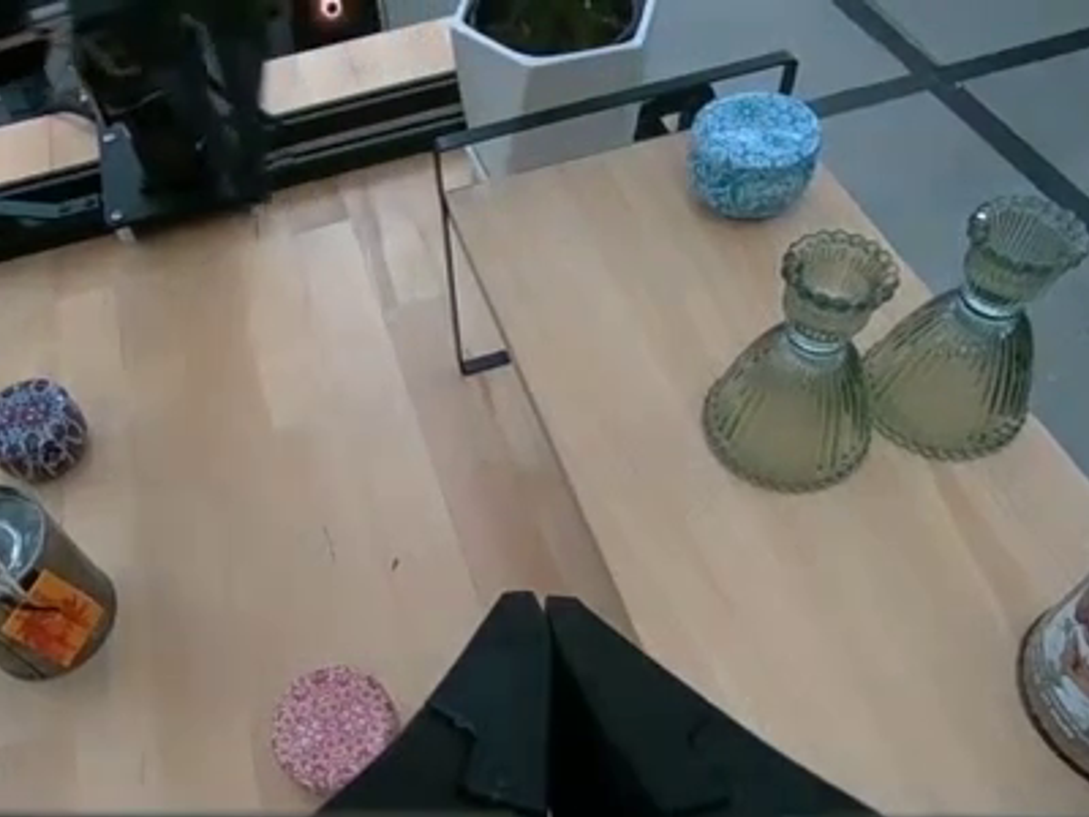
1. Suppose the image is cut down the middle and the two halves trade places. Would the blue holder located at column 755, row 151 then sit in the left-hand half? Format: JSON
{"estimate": "yes"}
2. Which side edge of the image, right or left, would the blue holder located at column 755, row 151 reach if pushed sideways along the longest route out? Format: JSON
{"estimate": "left"}
